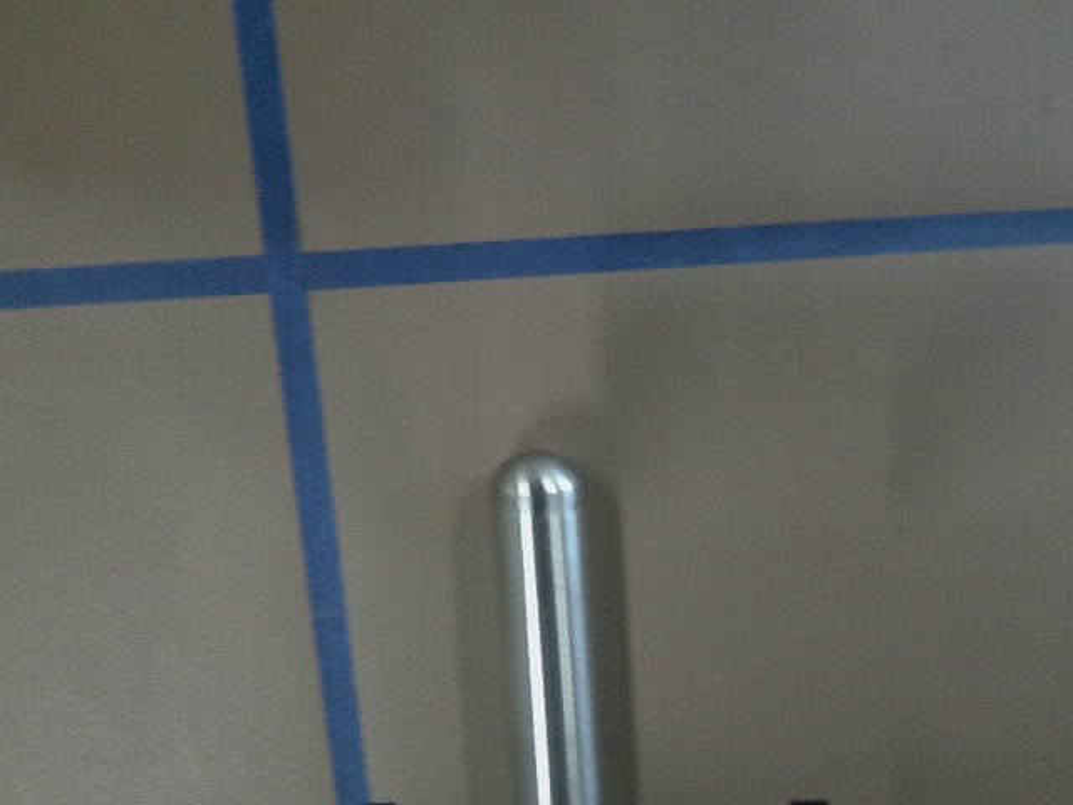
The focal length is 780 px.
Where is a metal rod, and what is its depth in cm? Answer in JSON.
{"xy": [539, 487], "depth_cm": 19.7}
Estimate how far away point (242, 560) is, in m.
0.212
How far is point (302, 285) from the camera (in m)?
0.203
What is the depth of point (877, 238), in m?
0.209
